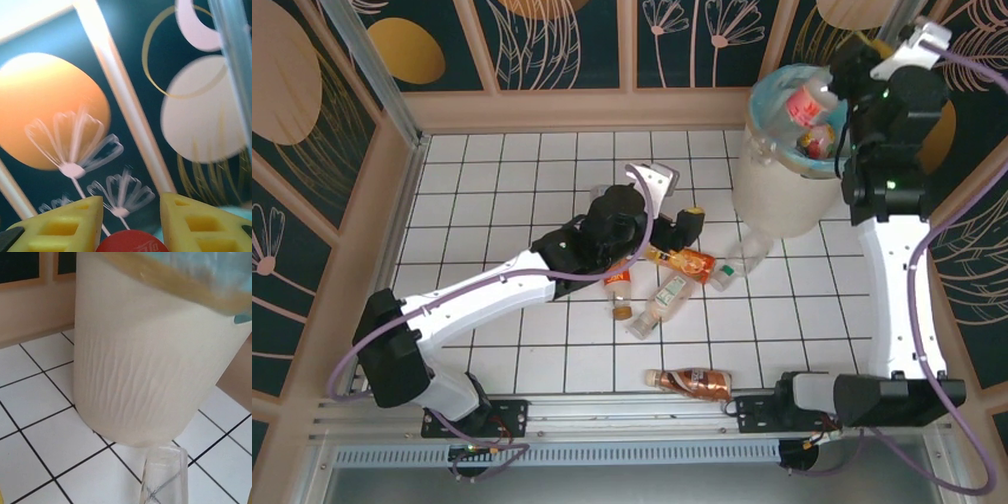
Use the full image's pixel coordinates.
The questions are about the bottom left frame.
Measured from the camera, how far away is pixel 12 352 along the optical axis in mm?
572

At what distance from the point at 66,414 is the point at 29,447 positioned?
0.086 metres

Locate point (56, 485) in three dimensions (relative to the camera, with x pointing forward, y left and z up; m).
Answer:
(0.389, 0.096, -0.148)

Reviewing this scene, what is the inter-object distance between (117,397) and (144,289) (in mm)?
161

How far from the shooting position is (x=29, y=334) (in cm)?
63.3

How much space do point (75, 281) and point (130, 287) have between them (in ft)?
1.336

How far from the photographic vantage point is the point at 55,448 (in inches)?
17.02

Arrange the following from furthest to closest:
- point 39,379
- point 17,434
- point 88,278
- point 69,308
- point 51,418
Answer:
point 69,308
point 39,379
point 51,418
point 17,434
point 88,278

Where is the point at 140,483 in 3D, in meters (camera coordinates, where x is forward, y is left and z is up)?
(0.418, -0.021, -0.154)

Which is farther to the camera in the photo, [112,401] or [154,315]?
[112,401]

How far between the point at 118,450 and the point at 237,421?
0.253m

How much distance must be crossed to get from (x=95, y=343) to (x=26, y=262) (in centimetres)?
29.6

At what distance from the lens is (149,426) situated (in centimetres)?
42.1

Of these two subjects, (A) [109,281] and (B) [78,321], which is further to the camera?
(B) [78,321]

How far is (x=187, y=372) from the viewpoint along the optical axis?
0.346m

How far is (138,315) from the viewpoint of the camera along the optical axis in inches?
11.73

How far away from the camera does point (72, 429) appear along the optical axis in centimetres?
46.4

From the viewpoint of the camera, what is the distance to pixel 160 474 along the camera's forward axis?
376 mm

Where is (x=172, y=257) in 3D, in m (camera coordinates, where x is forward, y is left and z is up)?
(0.252, -0.040, 0.102)

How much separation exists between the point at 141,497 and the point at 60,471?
4.75 inches

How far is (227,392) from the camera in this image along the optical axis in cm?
68.2

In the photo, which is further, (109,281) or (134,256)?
(109,281)

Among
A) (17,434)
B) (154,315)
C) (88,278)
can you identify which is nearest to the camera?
(154,315)
